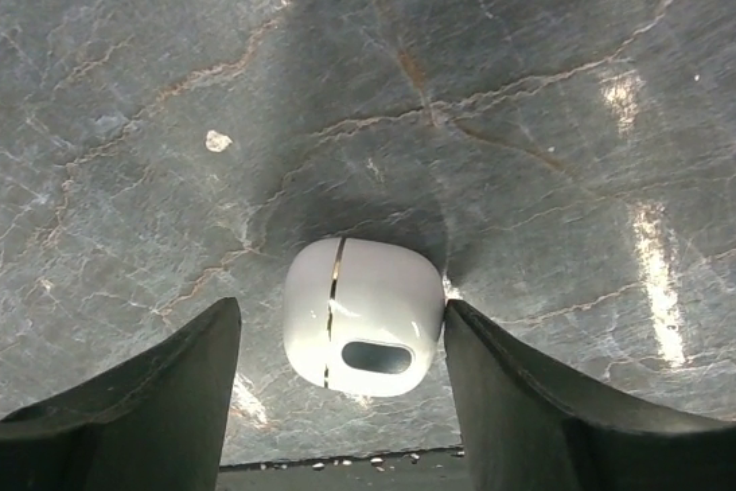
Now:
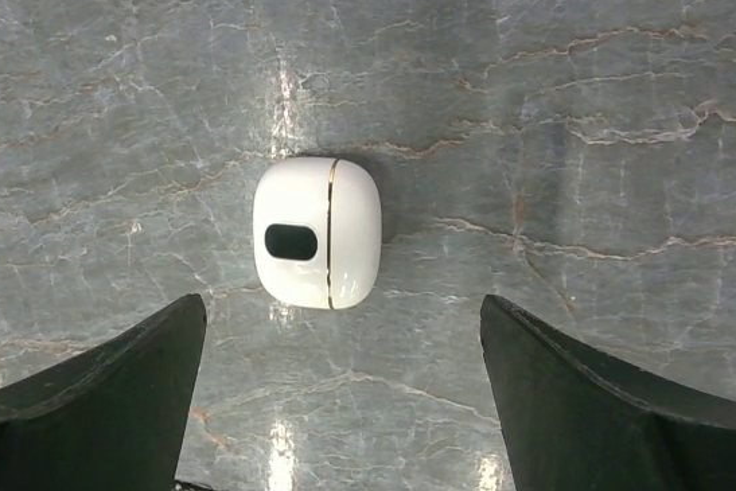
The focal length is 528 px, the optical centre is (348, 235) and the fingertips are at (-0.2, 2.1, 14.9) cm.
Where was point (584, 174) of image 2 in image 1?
out of view
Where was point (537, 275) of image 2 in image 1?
[485, 142]
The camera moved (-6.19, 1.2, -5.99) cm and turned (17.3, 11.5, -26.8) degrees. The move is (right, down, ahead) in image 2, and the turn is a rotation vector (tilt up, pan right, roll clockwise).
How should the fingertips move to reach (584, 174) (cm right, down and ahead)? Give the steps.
Same point in image 1: out of view, so can't triangulate
Estimated depth ≈ 17.5 cm
Right of the camera = (x − centre x) × depth ÷ focal length = (584 − 348) × 17.5 ÷ 528 = 7.8 cm
Down from the camera = (y − centre y) × depth ÷ focal length = (174 − 235) × 17.5 ÷ 528 = -2.0 cm
From the fingertips = (right, down, depth) − fingertips = (7.8, -2.0, 17.5) − (-0.2, 2.1, 14.9) = (8.0, -4.1, 2.6) cm
Between the fingers? no
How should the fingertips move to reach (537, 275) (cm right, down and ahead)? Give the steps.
Same point in image 1: (485, 142)
Lens distortion: small
Without the rotation = (485, 142) rotated by (-17.3, -11.5, 26.8) degrees = (369, 344)
Parallax in x = 369 − 537 = -168 px
Pixels from centre = 369 − 348 = 21 px
Depth = (focal length × move right − pixels from centre × move ahead) ÷ parallax = (528 × (-6.19) − 21 × (-5.99)) ÷ (-168) = (-3268.32 − (-125.79)) ÷ (-168) = -3142.53 ÷ (-168) = 18.7 cm
Right of the camera = (x − centre x) × depth ÷ focal length = (537 − 348) × 18.7 ÷ 528 = 6.7 cm
Down from the camera = (y − centre y) × depth ÷ focal length = (275 − 235) × 18.7 ÷ 528 = 1.4 cm
From the fingertips = (right, down, depth) − fingertips = (6.7, 1.4, 18.7) − (-0.2, 2.1, 14.9) = (6.9, -0.7, 3.8) cm
Between the fingers? no
